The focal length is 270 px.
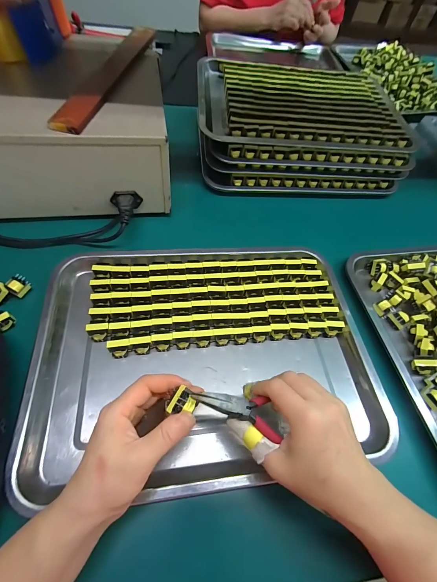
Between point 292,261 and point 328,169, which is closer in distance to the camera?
point 292,261

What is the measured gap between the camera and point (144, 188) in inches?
15.89

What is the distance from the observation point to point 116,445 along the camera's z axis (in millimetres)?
204

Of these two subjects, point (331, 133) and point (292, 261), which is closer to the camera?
point (292, 261)

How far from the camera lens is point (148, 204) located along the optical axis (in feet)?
1.395

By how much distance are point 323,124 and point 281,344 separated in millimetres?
388

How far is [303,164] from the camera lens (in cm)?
49.0

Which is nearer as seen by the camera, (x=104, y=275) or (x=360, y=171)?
(x=104, y=275)

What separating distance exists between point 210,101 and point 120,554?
0.651 m

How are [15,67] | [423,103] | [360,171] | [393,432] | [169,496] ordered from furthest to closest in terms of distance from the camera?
[423,103] → [360,171] → [15,67] → [393,432] → [169,496]

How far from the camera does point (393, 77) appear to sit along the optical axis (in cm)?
72.3

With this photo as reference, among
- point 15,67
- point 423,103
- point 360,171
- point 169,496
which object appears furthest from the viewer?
point 423,103

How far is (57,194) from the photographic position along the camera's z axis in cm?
39.4

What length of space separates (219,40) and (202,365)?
3.128 feet

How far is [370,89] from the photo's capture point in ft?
1.832

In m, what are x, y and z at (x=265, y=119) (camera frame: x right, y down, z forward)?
(0.081, -0.293, 0.464)

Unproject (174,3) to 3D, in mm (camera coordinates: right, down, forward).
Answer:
(-293, -1905, 1801)

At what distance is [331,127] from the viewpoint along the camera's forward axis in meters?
0.471

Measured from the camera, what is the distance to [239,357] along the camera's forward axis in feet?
1.149

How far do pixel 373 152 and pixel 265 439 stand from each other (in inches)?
19.99

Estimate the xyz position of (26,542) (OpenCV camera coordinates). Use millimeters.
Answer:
(-130, 171, 184)

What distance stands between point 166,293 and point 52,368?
15.5cm

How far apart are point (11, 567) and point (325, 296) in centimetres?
38.9
